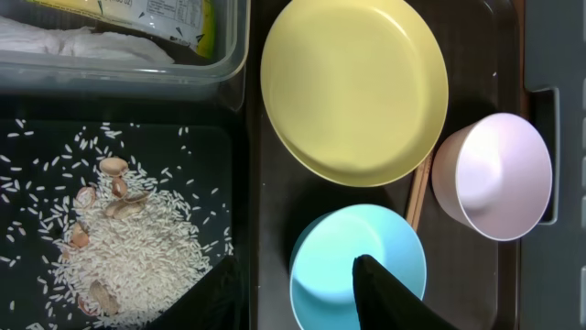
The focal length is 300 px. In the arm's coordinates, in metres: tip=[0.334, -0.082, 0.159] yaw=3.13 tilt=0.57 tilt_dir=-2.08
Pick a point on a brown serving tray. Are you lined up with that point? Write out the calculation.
Brown serving tray: at (266, 211)
Going straight down, the gripper lands at: (235, 212)
Gap right in the image ≈ 0.027 m
Gap up in the image ≈ 0.000 m
Image right, in the arm's axes = (cos(yaw), sin(yaw)) = (cos(3.13), sin(3.13)) = (-1.000, 0.012)
Image up, in the arm's axes = (-sin(yaw), cos(yaw)) = (-0.012, -1.000)
Move = gap right * image right + gap up * image up = 0.027 * (-1.000, 0.012) + 0.000 * (-0.012, -1.000) = (-0.027, 0.000) m
New position = tip + move = (0.334, -0.082) + (-0.027, 0.000) = (0.307, -0.082) m
Distance to move = sqrt((-0.027)^2 + 0.000^2) = 0.027 m
Lined up (within 0.02 m)? 0.027 >= 0.02, so no
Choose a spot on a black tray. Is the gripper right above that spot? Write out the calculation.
Black tray: at (37, 148)
Going straight down, the gripper lands at: (235, 212)
Gap right in the image ≈ -0.145 m
Gap up in the image ≈ 0.049 m
Image right, in the arm's axes = (cos(yaw), sin(yaw)) = (cos(3.13), sin(3.13)) = (-1.000, 0.012)
Image up, in the arm's axes = (-sin(yaw), cos(yaw)) = (-0.012, -1.000)
Move = gap right * image right + gap up * image up = -0.145 * (-1.000, 0.012) + 0.049 * (-0.012, -1.000) = (0.144, -0.051) m
New position = tip + move = (0.334, -0.082) + (0.144, -0.051) = (0.478, -0.133) m
Distance to move = sqrt(0.144^2 + (-0.051)^2) = 0.153 m
Lined up (within 0.02 m)? 0.153 >= 0.02, so no
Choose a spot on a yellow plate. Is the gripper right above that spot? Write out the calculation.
Yellow plate: at (352, 87)
Going straight down, the gripper lands at: (235, 212)
Gap right in the image ≈ 0.107 m
Gap up in the image ≈ 0.116 m
Image right, in the arm's axes = (cos(yaw), sin(yaw)) = (cos(3.13), sin(3.13)) = (-1.000, 0.012)
Image up, in the arm's axes = (-sin(yaw), cos(yaw)) = (-0.012, -1.000)
Move = gap right * image right + gap up * image up = 0.107 * (-1.000, 0.012) + 0.116 * (-0.012, -1.000) = (-0.108, -0.115) m
New position = tip + move = (0.334, -0.082) + (-0.108, -0.115) = (0.226, -0.197) m
Distance to move = sqrt((-0.108)^2 + (-0.115)^2) = 0.158 m
Lined up (within 0.02 m)? 0.158 >= 0.02, so no
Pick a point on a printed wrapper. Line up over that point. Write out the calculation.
Printed wrapper: at (157, 14)
Going straight down, the gripper lands at: (235, 212)
Gap right in the image ≈ -0.065 m
Gap up in the image ≈ 0.152 m
Image right, in the arm's axes = (cos(yaw), sin(yaw)) = (cos(3.13), sin(3.13)) = (-1.000, 0.012)
Image up, in the arm's axes = (-sin(yaw), cos(yaw)) = (-0.012, -1.000)
Move = gap right * image right + gap up * image up = -0.065 * (-1.000, 0.012) + 0.152 * (-0.012, -1.000) = (0.063, -0.153) m
New position = tip + move = (0.334, -0.082) + (0.063, -0.153) = (0.397, -0.235) m
Distance to move = sqrt(0.063^2 + (-0.153)^2) = 0.165 m
Lined up before moving (within 0.02 m)? 0.165 >= 0.02, so no
